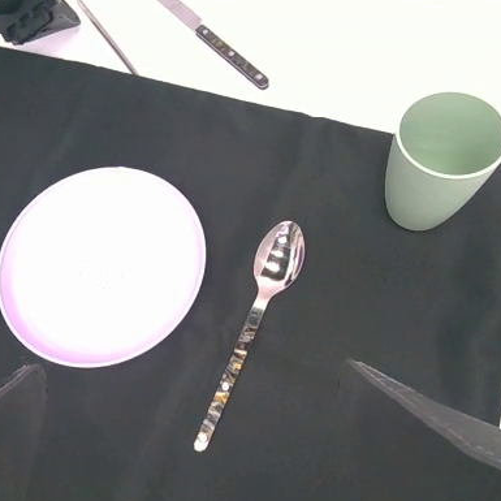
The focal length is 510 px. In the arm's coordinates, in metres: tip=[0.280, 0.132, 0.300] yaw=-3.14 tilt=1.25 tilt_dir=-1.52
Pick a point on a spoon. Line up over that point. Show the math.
Spoon: at (279, 258)
Going straight down, the gripper lands at: (245, 460)
Gap right in the image ≈ 0.035 m
Gap up in the image ≈ 0.167 m
Image right, in the arm's axes = (cos(yaw), sin(yaw)) = (cos(-3.14), sin(-3.14)) = (-1.000, -0.002)
Image up, in the arm's axes = (-sin(yaw), cos(yaw)) = (0.002, -1.000)
Move = gap right * image right + gap up * image up = 0.035 * (-1.000, -0.002) + 0.167 * (0.002, -1.000) = (-0.035, -0.167) m
New position = tip + move = (0.280, 0.132) + (-0.035, -0.167) = (0.245, -0.035) m
Distance to move = sqrt((-0.035)^2 + (-0.167)^2) = 0.171 m
Lined up to begin with (within 0.02 m)? 0.171 >= 0.02, so no
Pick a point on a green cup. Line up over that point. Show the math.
Green cup: at (449, 139)
Going straight down, the gripper lands at: (245, 460)
Gap right in the image ≈ 0.175 m
Gap up in the image ≈ 0.241 m
Image right, in the arm's axes = (cos(yaw), sin(yaw)) = (cos(-3.14), sin(-3.14)) = (-1.000, -0.002)
Image up, in the arm's axes = (-sin(yaw), cos(yaw)) = (0.002, -1.000)
Move = gap right * image right + gap up * image up = 0.175 * (-1.000, -0.002) + 0.241 * (0.002, -1.000) = (-0.175, -0.241) m
New position = tip + move = (0.280, 0.132) + (-0.175, -0.241) = (0.105, -0.109) m
Distance to move = sqrt((-0.175)^2 + (-0.241)^2) = 0.298 m
Lined up to begin with (within 0.02 m)? 0.298 >= 0.02, so no
